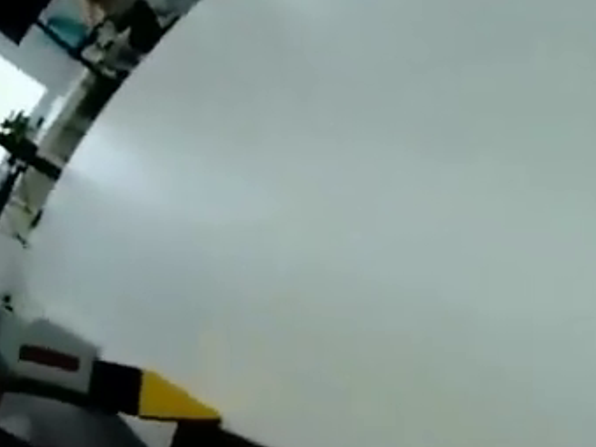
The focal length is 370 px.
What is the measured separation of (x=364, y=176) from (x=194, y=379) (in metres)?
0.14

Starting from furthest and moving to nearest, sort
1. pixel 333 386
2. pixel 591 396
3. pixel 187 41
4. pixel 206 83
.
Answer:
pixel 187 41
pixel 206 83
pixel 333 386
pixel 591 396

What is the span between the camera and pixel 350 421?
0.434 feet

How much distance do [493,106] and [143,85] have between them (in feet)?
1.97

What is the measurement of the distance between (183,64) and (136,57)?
175.3 cm

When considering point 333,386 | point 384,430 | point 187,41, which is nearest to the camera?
point 384,430

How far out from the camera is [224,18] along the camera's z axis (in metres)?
0.55

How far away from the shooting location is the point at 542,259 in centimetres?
12.5

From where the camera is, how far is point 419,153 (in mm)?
186

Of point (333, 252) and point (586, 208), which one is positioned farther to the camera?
point (333, 252)

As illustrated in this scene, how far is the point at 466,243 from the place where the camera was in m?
0.15

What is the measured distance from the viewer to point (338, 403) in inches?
5.48

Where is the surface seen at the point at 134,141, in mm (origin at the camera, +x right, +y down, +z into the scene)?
(-213, -115, 450)

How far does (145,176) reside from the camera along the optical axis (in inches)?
14.32

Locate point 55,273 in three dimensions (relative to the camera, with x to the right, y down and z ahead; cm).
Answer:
(-31.9, 4.7, 41.1)

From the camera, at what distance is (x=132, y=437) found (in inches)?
7.51

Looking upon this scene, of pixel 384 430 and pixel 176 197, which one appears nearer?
pixel 384 430

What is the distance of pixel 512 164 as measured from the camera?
6.05 inches

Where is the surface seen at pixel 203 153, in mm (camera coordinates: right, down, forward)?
(-81, -62, 311)

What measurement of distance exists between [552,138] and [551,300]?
8.4cm

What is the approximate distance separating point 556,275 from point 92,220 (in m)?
0.45

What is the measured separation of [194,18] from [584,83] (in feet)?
2.53

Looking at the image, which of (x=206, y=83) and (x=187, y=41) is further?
(x=187, y=41)
